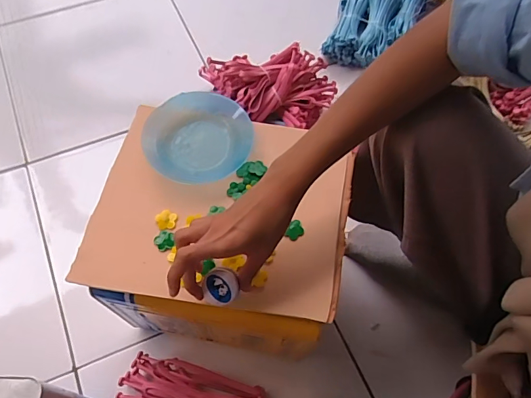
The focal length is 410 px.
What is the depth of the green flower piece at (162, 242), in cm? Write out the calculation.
Edge pixels: (164, 230), (164, 251)
Real size ≈ 2.4 cm
Size in pixels = 251 − 230 = 21 px
Distance = focal length × real size / size in pixels = 410 × 2.4 / 21 = 46.9 cm
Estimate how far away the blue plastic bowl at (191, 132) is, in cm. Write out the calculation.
Edge pixels: (141, 137), (254, 137)
Real size ≈ 13.6 cm
Size in pixels = 254 − 141 = 113 px
Distance = focal length × real size / size in pixels = 410 × 13.6 / 113 = 49.3 cm
